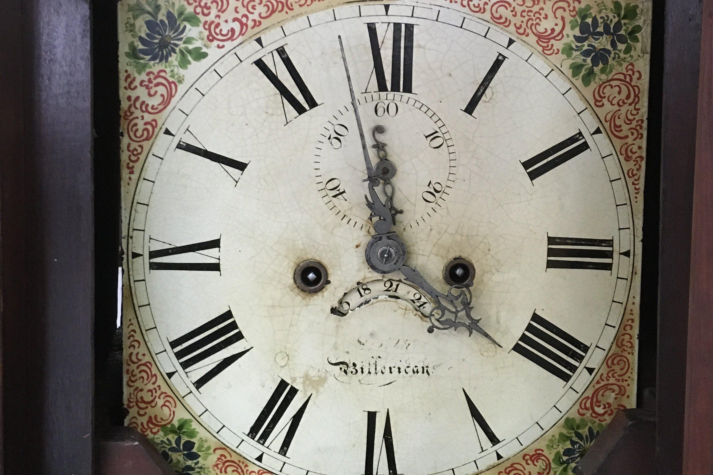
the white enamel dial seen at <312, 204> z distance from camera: 83 centimetres.
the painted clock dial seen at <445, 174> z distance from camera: 84 centimetres.
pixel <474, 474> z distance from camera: 84 centimetres.
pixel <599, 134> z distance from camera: 84 centimetres.
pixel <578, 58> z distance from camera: 84 centimetres.
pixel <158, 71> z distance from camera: 83 centimetres.
